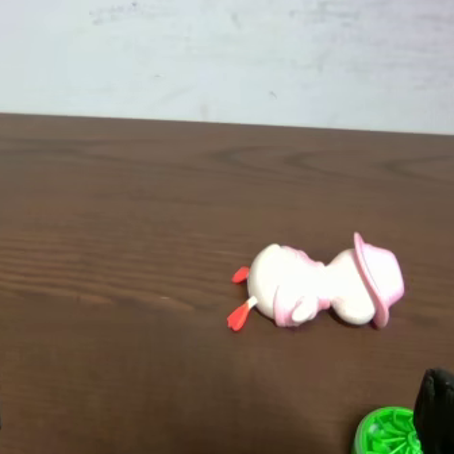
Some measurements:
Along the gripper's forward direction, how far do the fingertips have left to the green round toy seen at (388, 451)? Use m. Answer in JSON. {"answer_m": 0.078}
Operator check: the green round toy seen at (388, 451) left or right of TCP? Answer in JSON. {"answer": "right"}
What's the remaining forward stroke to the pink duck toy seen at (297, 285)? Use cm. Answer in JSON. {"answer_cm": 18.3}
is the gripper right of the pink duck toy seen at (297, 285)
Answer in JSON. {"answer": false}
